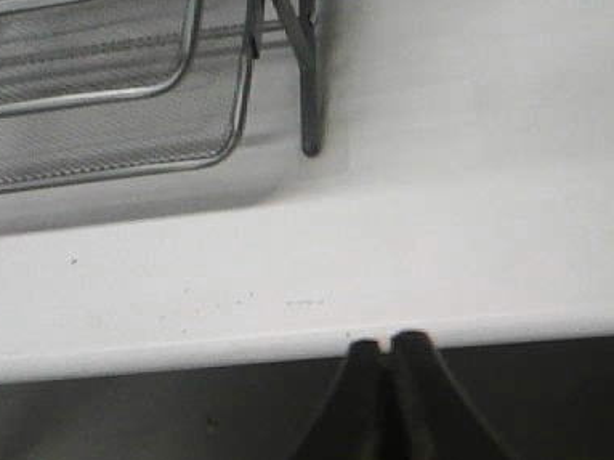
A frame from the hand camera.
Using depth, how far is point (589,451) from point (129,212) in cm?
81.1 cm
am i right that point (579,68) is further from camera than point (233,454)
No
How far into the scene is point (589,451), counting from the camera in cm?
105.6 cm
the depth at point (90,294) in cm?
46.5 cm
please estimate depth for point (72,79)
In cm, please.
53.6 cm
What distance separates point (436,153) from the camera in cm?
43.4 cm
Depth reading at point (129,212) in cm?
48.4 cm
